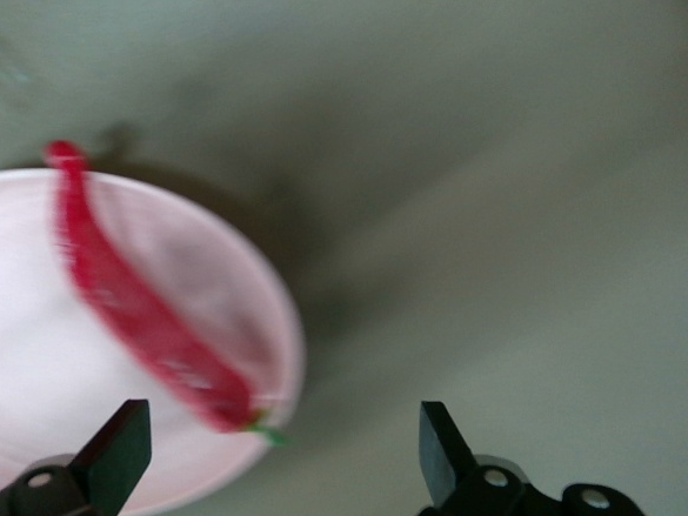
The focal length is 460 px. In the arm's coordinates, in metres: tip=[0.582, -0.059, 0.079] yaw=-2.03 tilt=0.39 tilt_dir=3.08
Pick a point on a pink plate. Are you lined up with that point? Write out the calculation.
Pink plate: at (6, 353)
Spot straight below the gripper: (273, 315)
Error right in the picture ≈ -0.132 m
Error up in the picture ≈ -0.017 m
Picture right, in the arm's axes = (cos(yaw), sin(yaw)) = (cos(-2.03), sin(-2.03)) = (-0.443, -0.896)
Picture up, in the arm's axes = (-sin(yaw), cos(yaw)) = (0.896, -0.443)
Move = error right × picture right + error up × picture up = -0.132 × (-0.443, -0.896) + (-0.017) × (0.896, -0.443) = (0.043, 0.126) m
Target = tip + move = (0.582, -0.059) + (0.043, 0.126) = (0.625, 0.067) m
Length of the move = √(0.043² + 0.126²) = 0.133 m
Lined up (within 0.02 m)? 0.133 ≥ 0.02, so no
